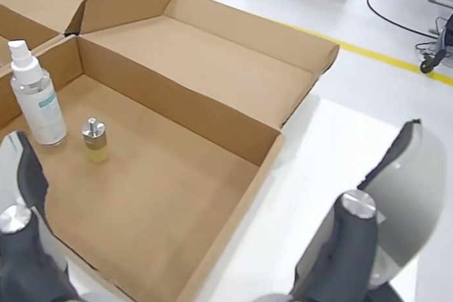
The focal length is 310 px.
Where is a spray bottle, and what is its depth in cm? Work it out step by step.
Position in the image: (36, 101)
Edges: (16, 99), (53, 86)
Size in the image = √((53 − 16)² + (99 − 86)²) = 39 px
Physical size ≈ 4.0 cm
Distance = focal length × physical size / size in the image = 310 × 4.0 / 39 = 31.8 cm
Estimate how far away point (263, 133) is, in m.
0.352
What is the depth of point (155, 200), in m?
0.341
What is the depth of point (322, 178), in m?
0.377
